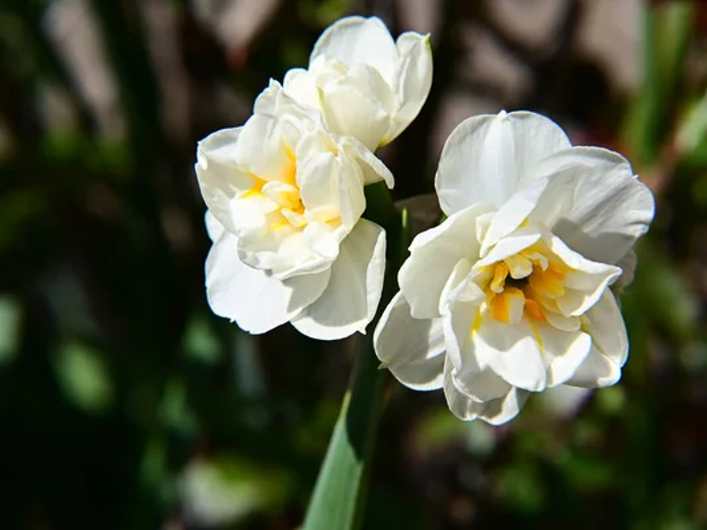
The maximum extent of the white petal @ (493, 157) is roughly 2 centimetres.
The estimated width of the white daffodil flower @ (516, 268) is 4 centimetres.
The distance from the camera to the white daffodil flower @ (516, 268) comes out to 20 centimetres.
